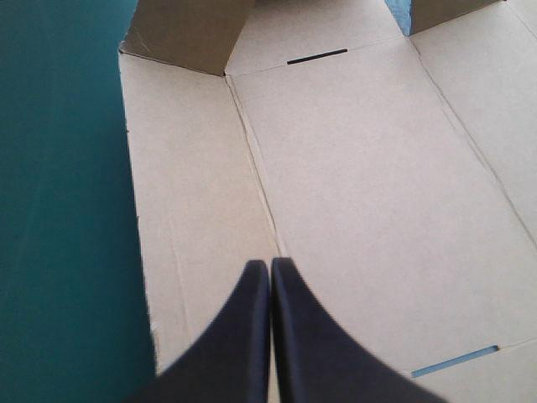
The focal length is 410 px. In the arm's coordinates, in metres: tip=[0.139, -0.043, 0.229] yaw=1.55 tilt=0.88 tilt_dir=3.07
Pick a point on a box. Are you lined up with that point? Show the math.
Box: pixel (361, 176)
Where the gripper would land if lowered straight down: (252, 359)
Error right in the picture ≈ 0.088 m
Error up in the picture ≈ 0.134 m
Picture right, in the arm's axes = (cos(yaw), sin(yaw)) = (cos(1.55), sin(1.55)) = (0.021, 1.000)
Picture up, in the arm's axes = (-sin(yaw), cos(yaw)) = (-1.000, 0.021)
Move = error right · picture right + error up · picture up = 0.088 · (0.021, 1.000) + 0.134 · (-1.000, 0.021) = (-0.132, 0.091) m
Target = tip + move = (0.139, -0.043) + (-0.132, 0.091) = (0.007, 0.048) m
Distance to move = √((-0.132)² + 0.091²) = 0.160 m
Lined up (within 0.02 m)? 0.160 ≥ 0.02, so no
